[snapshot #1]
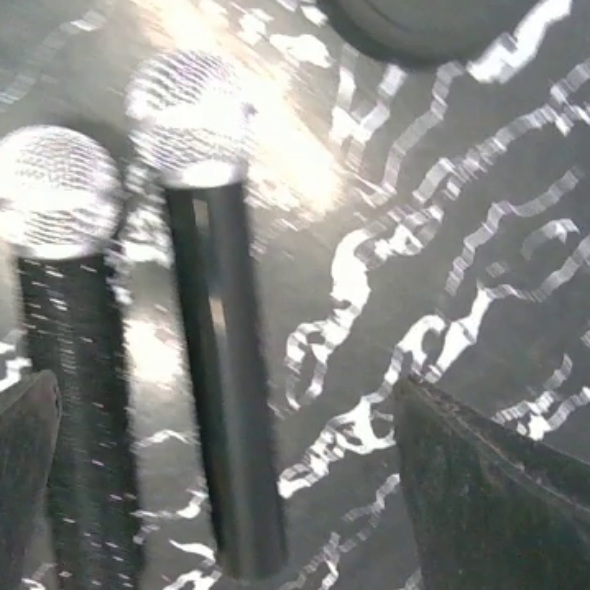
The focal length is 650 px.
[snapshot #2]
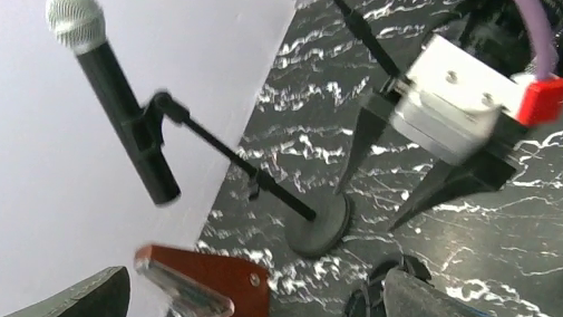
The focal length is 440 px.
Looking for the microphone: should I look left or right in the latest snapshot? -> Left
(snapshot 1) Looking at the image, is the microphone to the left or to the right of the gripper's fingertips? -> Left
